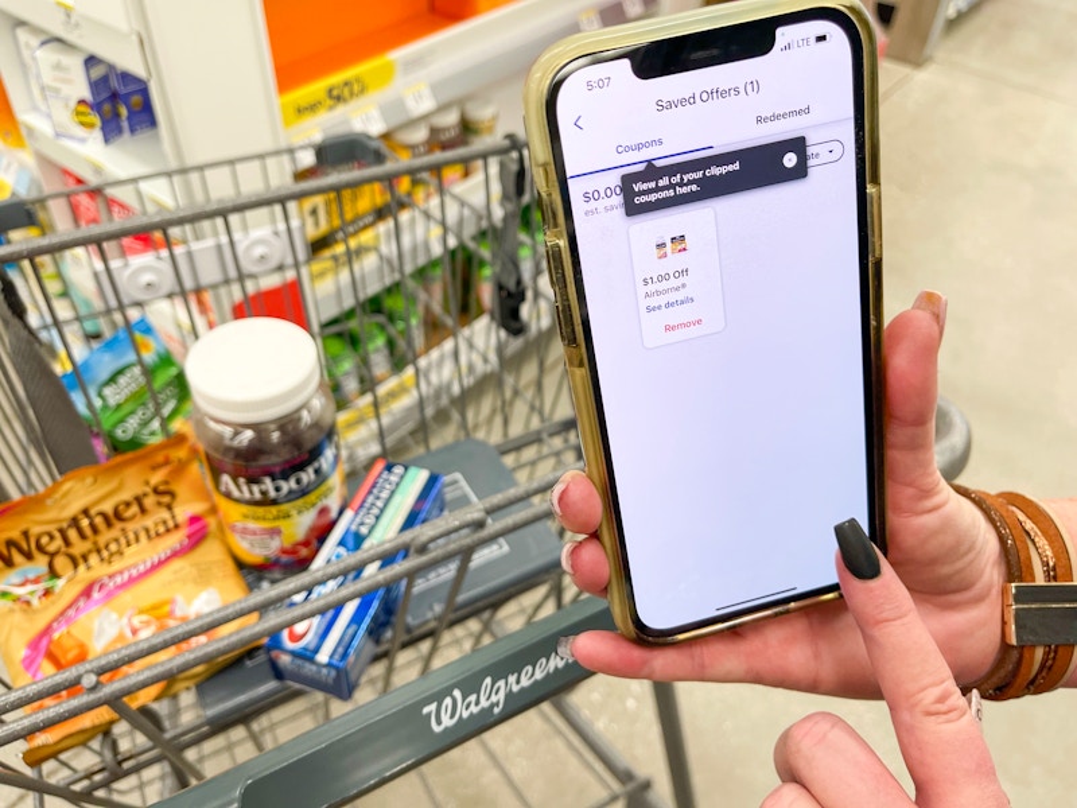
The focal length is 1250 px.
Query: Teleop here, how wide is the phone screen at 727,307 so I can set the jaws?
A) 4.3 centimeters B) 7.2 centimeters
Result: B
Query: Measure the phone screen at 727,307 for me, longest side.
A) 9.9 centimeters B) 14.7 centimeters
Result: B
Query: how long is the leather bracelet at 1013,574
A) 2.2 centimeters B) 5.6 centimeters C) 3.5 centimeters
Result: B
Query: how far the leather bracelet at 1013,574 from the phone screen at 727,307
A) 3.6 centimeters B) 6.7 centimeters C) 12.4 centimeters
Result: C
